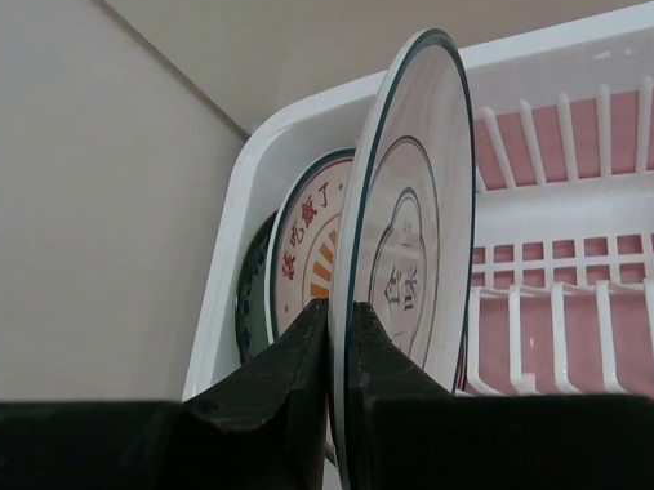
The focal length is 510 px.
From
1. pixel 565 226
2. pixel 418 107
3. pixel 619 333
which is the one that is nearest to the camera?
pixel 418 107

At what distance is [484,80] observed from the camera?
263 millimetres

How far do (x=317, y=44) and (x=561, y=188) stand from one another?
23.3cm

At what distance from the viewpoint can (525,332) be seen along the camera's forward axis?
28.8cm

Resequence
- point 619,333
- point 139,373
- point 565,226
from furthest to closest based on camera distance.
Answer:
point 139,373 > point 565,226 > point 619,333

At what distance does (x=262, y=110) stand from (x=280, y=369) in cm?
47.0

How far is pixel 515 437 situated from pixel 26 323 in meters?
0.403

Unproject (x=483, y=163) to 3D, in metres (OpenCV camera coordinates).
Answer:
(0.101, -0.053, 0.323)

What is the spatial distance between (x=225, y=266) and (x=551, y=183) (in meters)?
0.218

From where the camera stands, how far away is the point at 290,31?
422 mm

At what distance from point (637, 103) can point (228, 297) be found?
241 millimetres

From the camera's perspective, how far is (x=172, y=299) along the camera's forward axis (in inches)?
18.96

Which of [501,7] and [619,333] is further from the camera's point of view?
[501,7]

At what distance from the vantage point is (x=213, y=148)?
1.790ft

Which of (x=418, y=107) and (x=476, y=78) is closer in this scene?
(x=418, y=107)

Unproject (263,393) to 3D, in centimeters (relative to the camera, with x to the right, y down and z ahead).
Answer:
(-1.0, 2.4, 8.1)

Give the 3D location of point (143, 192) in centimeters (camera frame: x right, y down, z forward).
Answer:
(-16.3, -4.7, 46.3)

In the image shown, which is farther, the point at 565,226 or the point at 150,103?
the point at 150,103

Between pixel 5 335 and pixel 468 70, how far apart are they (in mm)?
341

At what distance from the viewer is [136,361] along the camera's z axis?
1.450 feet

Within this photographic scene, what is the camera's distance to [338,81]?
0.468 metres

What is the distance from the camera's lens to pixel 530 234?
0.345 m

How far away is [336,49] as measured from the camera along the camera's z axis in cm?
43.3
